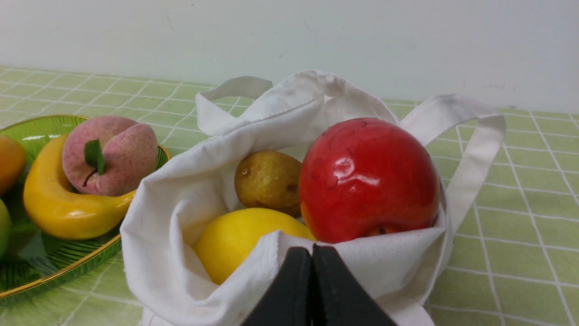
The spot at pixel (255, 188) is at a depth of 293 millimeters.
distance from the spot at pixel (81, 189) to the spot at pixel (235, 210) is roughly 147 millimeters
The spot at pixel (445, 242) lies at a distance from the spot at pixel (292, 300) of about 170 millimeters.
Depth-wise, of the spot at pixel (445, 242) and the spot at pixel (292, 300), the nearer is the spot at pixel (292, 300).
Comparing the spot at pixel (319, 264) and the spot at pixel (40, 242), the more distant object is the spot at pixel (40, 242).
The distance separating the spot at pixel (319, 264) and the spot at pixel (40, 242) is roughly 327 millimeters.
